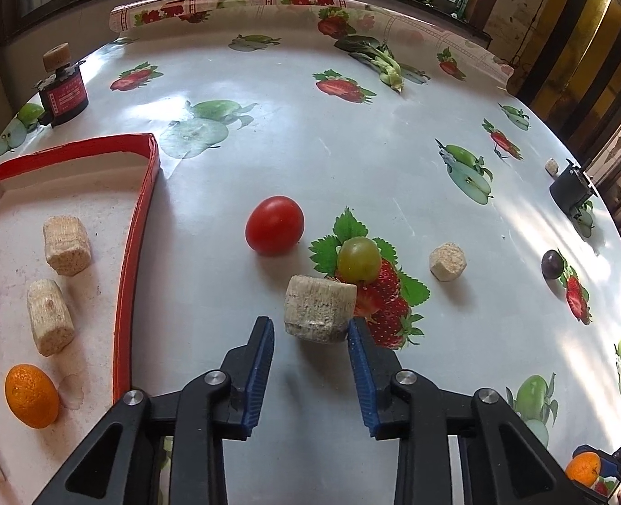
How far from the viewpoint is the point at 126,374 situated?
0.327 feet

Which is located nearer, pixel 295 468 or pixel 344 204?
pixel 295 468

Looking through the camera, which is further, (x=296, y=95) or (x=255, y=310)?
(x=296, y=95)

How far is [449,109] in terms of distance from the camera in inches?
13.30

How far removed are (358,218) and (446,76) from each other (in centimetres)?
48.1

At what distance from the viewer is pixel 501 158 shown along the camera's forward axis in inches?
11.77

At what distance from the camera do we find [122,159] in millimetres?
169

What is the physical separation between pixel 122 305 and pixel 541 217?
0.40 m

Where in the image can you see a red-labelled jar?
(63, 90)

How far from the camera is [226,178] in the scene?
18.9 centimetres

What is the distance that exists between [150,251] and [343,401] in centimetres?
14.0

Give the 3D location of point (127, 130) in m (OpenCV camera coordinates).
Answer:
(-0.171, -0.114, 0.203)

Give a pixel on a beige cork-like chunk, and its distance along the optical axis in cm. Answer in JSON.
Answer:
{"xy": [320, 313], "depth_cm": 12.0}

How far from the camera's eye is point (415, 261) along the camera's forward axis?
0.18 meters

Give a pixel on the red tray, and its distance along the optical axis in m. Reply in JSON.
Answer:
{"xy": [136, 245], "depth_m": 0.132}

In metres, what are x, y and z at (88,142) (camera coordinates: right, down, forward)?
(-0.168, -0.083, 0.150)

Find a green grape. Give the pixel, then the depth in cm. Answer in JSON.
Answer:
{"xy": [359, 258], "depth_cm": 15.0}

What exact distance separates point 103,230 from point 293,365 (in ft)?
0.48

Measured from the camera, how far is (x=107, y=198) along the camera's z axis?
0.16m

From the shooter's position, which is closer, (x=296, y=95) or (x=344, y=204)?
(x=344, y=204)

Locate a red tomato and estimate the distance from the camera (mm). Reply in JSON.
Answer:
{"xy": [275, 226], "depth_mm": 147}

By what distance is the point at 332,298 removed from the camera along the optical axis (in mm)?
122
